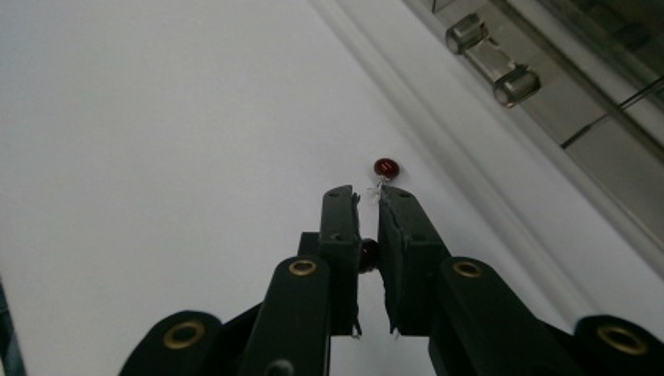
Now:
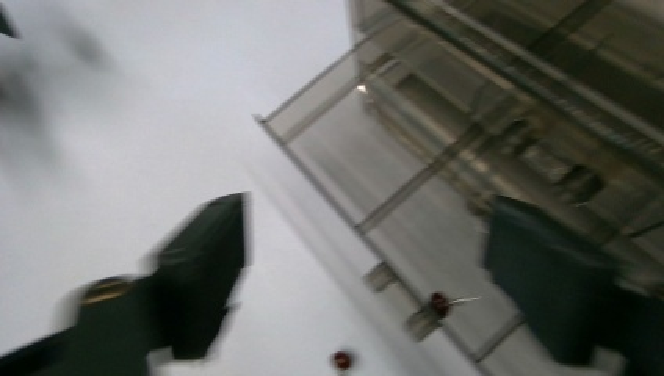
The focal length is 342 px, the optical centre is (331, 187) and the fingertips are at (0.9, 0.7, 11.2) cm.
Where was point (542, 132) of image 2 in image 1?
out of view
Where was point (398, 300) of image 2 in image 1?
[489, 57]
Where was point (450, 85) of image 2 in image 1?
out of view
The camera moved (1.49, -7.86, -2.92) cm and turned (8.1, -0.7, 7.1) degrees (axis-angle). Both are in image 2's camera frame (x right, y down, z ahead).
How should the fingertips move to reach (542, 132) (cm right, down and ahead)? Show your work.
Same point in image 1: out of view, so can't triangulate
Estimated depth ≈ 11.7 cm
Right of the camera = (x - centre x) * depth / focal length = (542 - 331) * 11.7 / 342 = 7.2 cm
Down from the camera = (y - centre y) * depth / focal length = (132 - 187) * 11.7 / 342 = -1.9 cm
Offset = (right, down, depth) - fingertips = (7.2, -1.9, 11.7) - (0.9, 0.7, 11.2) = (6.3, -2.6, 0.5) cm
Is that point where the fingertips would close? no
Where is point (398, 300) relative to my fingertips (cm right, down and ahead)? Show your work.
Same point in image 1: (489, 57)
Lens distortion: small
Without the rotation = (489, 57) rotated by (-8.1, 0.7, -7.1) degrees = (473, 92)
Disparity in y = 92 - 300 = -208 px
Pixels from centre = 92 - 187 = -95 px
Depth = (focal length * move down - pixels from centre * move ahead) / disparity = (342 * (-7.86) - (-95) * (-2.92)) / (-208) = (-2688.12 - 277.4) / (-208) = -2965.52 / (-208) = 14.3 cm
Right of the camera = (x - centre x) * depth / focal length = (398 - 331) * 14.3 / 342 = 2.8 cm
Down from the camera = (y - centre y) * depth / focal length = (300 - 187) * 14.3 / 342 = 4.7 cm
Offset = (right, down, depth) - fingertips = (2.8, 4.7, 14.3) - (0.9, 0.7, 11.2) = (1.9, 4.0, 3.1) cm
Is that point where the fingertips would close? no
